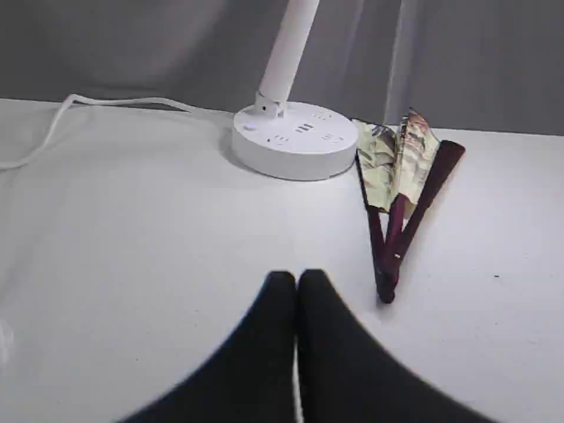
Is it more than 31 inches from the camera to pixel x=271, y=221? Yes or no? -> no
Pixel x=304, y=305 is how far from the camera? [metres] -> 0.098 metres
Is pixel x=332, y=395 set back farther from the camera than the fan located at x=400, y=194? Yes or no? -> no
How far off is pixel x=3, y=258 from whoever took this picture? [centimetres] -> 40.8 centimetres
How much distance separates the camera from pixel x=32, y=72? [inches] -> 30.5 inches
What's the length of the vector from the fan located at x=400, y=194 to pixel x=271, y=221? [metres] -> 0.139 metres
